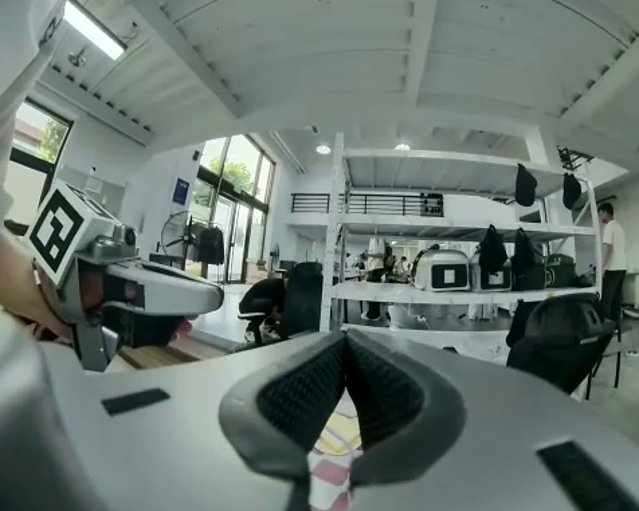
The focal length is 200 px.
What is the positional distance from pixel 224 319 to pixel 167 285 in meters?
2.77

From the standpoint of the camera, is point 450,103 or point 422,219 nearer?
point 422,219

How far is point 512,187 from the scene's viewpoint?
113.6 cm

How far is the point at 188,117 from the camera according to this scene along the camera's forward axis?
2162 millimetres

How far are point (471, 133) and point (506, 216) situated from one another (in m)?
3.12

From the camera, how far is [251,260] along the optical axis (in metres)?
6.00

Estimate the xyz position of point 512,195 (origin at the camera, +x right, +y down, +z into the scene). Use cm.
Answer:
(170.1, -50.7, 127.5)

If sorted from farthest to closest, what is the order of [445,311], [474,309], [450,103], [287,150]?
[287,150]
[445,311]
[474,309]
[450,103]

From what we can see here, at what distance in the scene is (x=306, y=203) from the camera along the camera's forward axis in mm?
6380

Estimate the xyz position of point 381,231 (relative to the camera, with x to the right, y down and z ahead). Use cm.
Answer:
(48.2, -18.4, 150.8)

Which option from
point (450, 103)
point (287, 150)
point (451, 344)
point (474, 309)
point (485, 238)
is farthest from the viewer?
point (287, 150)

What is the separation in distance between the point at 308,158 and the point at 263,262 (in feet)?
11.68

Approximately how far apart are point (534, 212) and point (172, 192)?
6887mm

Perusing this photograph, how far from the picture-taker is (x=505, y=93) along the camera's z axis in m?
1.07

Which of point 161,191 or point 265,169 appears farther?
point 265,169

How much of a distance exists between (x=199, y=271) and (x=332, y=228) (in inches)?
169.07

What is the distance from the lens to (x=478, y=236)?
3.968ft

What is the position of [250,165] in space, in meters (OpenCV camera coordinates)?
(-2.048, -2.542, 5.444)

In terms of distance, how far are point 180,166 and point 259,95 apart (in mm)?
2335

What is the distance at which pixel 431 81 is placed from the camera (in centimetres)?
125.8

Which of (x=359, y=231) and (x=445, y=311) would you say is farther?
(x=445, y=311)

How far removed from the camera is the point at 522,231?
2.609 ft

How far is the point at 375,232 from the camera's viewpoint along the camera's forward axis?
1.54 m
